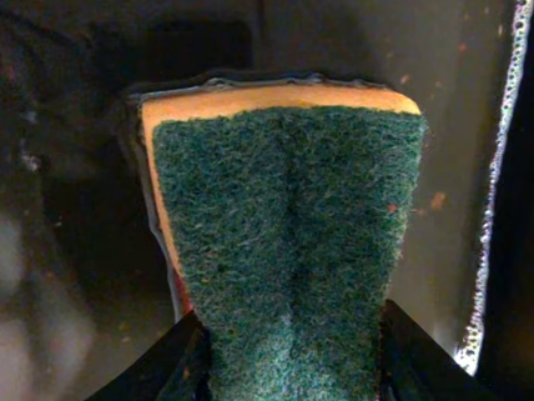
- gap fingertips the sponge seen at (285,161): 4 cm.
